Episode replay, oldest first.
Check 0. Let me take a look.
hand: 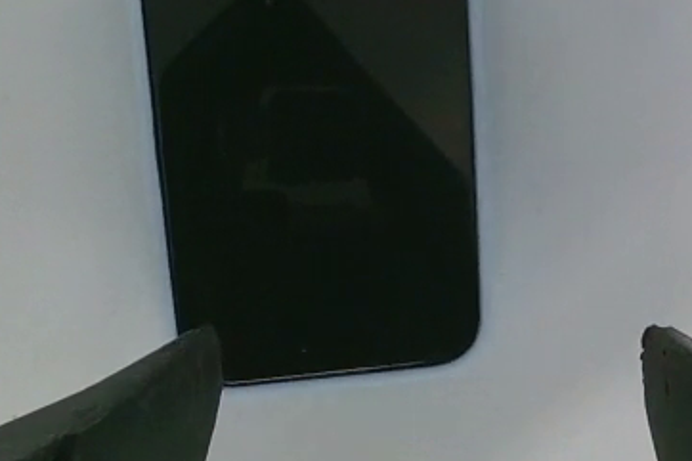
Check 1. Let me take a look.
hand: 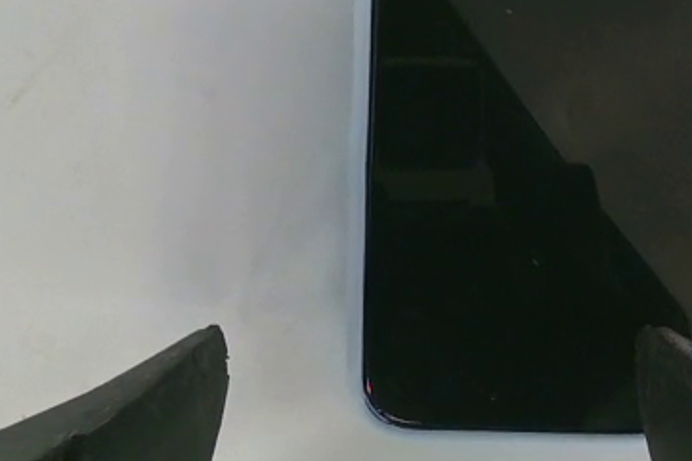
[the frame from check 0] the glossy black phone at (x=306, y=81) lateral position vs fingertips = left by 27 millimetres
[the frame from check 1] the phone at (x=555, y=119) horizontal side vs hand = right
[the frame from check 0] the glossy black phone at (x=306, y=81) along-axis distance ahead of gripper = 54 millimetres
